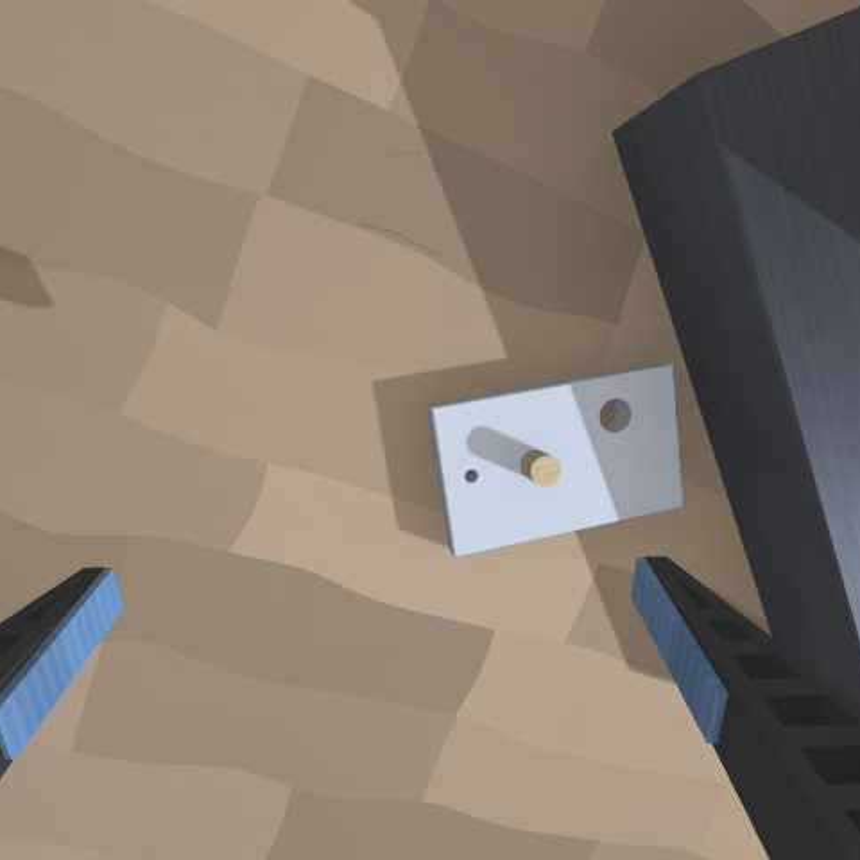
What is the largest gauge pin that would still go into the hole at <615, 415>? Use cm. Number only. 1.0
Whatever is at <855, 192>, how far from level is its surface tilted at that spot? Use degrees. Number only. 0
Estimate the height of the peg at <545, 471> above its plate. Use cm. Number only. 0.9
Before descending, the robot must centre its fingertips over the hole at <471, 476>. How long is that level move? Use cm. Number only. 3.4
